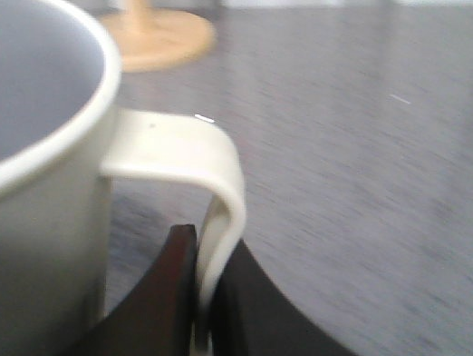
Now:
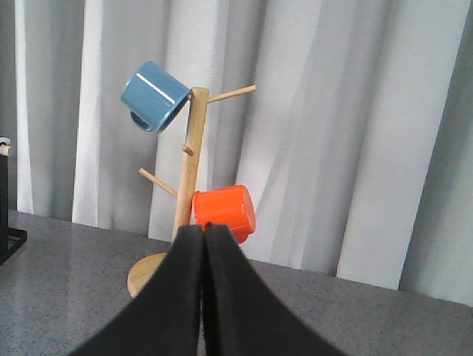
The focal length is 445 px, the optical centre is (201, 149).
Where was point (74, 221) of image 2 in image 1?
hidden
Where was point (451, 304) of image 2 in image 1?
out of view
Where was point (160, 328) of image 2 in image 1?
on the gripper
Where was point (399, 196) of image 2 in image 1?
out of view
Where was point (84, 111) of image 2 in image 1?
out of view
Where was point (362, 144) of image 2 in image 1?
out of view
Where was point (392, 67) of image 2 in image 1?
out of view
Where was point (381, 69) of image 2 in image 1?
out of view
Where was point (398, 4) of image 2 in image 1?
out of view
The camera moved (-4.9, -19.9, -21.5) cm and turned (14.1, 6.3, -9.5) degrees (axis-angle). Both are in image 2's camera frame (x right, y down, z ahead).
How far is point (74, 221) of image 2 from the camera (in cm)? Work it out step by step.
In image 1: hidden, so can't triangulate
Estimated depth ≈ 77.9 cm
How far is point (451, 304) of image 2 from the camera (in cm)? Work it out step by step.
In image 1: out of view, so can't triangulate
Estimated depth ≈ 68.5 cm
